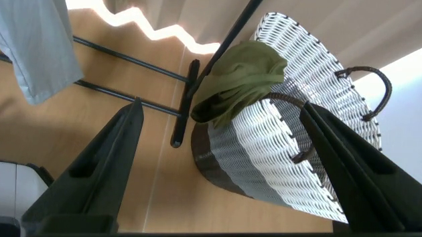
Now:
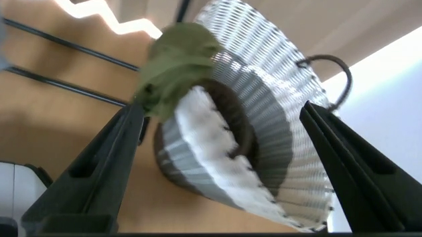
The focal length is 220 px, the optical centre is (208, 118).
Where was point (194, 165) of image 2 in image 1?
[245, 166]
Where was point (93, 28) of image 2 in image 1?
[130, 35]
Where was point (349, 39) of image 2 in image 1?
[371, 45]
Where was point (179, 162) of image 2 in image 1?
[227, 163]
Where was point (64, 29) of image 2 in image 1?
[106, 37]
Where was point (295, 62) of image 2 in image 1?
[334, 72]
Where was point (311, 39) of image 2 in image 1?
[335, 45]
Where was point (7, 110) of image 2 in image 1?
[61, 116]
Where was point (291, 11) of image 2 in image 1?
[319, 20]
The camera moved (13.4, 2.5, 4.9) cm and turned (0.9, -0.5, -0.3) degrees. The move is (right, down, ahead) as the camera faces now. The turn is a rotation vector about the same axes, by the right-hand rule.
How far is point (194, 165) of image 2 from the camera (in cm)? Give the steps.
Match in image 1: (245, 166)
Lens distortion: small
Corrected for the turn = (245, 166) rotated by (-0.9, 0.5, 0.3) degrees = (247, 170)
Disparity in x = 247 - 194 = 53 px
Pixels from centre = 247 - 208 = 39 px
Depth = (focal length * move right - pixels from centre * move ahead) / disparity = (220 * 13.4 - 39 * 4.9) / 53 = (2948 - 191.1) / 53 = 2756.9 / 53 = 52.0 cm
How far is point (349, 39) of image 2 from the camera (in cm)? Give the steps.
Match in image 1: (371, 45)
Lens distortion: small
Corrected for the turn = (371, 45) rotated by (-0.9, 0.5, 0.3) degrees = (374, 49)
Disparity in x = 374 - 349 = 25 px
Pixels from centre = 374 - 208 = 166 px
Depth = (focal length * move right - pixels from centre * move ahead) / disparity = (220 * 13.4 - 166 * 4.9) / 25 = (2948 - 813.4) / 25 = 2134.6 / 25 = 85.4 cm
